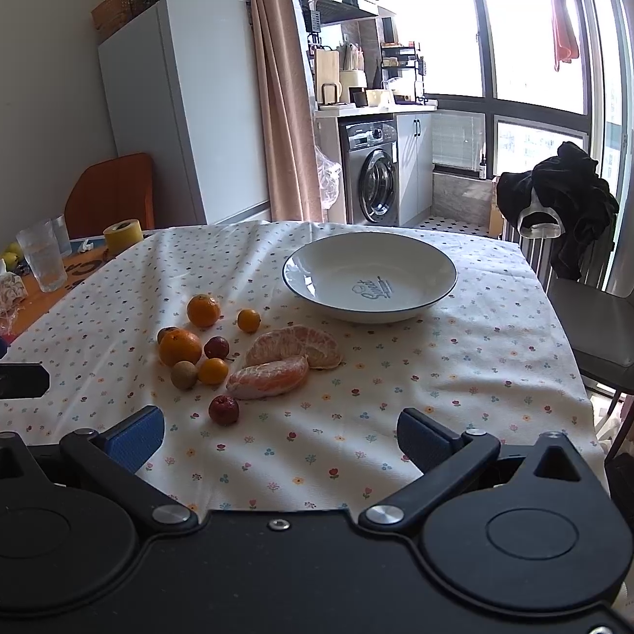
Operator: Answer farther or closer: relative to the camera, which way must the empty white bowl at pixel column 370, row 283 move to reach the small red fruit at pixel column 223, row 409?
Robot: Closer.
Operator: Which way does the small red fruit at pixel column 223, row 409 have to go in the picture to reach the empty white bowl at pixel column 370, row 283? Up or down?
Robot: Up.
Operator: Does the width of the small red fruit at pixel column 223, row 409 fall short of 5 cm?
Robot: Yes.
